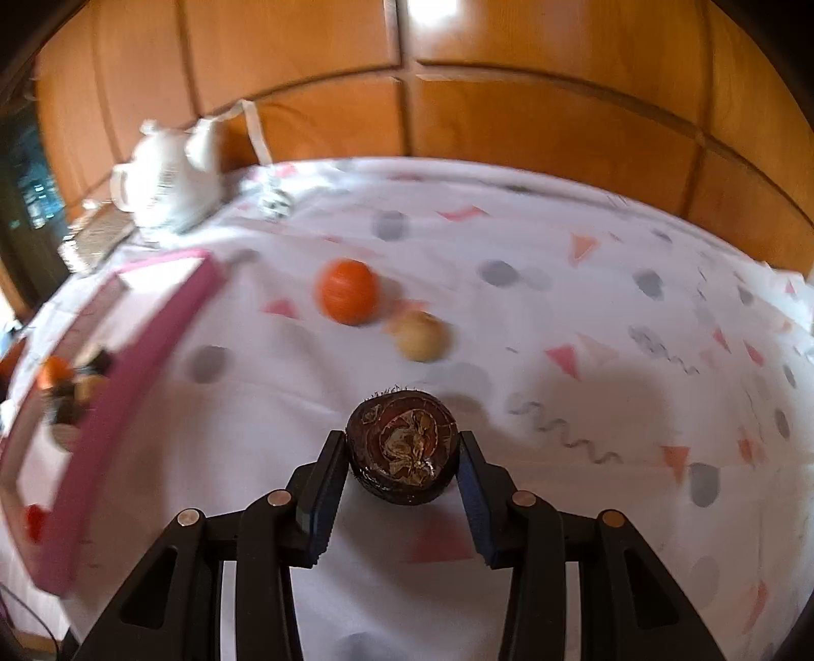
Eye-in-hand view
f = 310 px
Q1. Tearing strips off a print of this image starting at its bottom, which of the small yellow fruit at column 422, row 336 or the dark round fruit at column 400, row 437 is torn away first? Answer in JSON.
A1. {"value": "the dark round fruit"}

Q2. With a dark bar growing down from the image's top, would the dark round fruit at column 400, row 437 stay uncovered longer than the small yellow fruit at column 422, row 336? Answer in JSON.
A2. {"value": "yes"}

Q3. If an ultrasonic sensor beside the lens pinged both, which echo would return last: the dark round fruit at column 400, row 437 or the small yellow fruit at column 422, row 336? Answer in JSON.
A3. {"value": "the small yellow fruit"}

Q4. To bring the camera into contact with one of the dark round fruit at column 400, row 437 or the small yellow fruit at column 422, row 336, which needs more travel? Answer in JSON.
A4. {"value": "the small yellow fruit"}

